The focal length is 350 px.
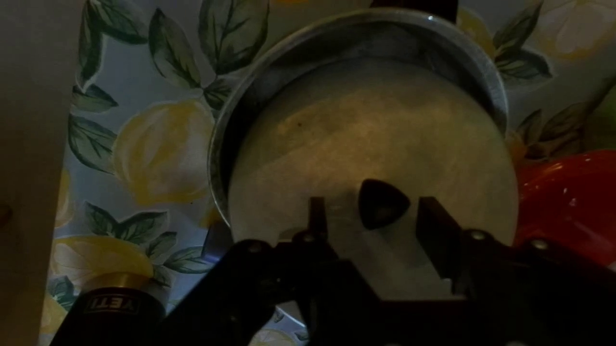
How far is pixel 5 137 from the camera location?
1019 mm

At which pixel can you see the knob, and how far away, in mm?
(384, 204), 161 mm

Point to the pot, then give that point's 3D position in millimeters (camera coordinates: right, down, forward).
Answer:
(380, 38), at (35, -68, 175)

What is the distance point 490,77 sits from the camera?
0.572 feet

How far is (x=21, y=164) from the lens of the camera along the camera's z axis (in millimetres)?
1077

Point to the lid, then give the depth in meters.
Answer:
(376, 120), 0.171 meters

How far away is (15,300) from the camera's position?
1.434 meters

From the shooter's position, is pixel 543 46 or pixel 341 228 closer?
pixel 341 228

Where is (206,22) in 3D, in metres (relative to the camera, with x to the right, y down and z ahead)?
(-0.057, -0.083, 0.192)

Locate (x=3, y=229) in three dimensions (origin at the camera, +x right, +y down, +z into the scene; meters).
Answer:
(-1.057, 0.186, 1.217)

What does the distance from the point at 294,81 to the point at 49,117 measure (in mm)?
1096

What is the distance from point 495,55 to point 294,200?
16.2 cm

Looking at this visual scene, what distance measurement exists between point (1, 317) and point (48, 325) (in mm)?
1623

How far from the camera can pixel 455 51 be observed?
0.557 ft

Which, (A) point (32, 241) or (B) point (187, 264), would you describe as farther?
(A) point (32, 241)

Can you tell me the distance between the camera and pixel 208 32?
195 millimetres

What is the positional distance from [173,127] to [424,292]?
0.178 meters

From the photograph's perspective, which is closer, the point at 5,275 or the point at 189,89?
the point at 189,89

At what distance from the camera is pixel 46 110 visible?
98.5 cm

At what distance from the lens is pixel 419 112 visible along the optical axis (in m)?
0.174
